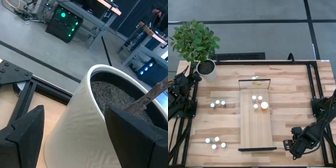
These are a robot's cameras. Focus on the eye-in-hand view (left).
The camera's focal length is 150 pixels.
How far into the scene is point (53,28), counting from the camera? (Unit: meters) about 2.610 meters
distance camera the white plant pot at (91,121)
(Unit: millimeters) about 131 millimeters
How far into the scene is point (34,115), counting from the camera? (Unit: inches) about 3.2 inches
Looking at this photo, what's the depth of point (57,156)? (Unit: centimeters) about 18.0 centimeters
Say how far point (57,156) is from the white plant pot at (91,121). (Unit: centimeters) about 8.4 centimeters
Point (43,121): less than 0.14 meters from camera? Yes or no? yes
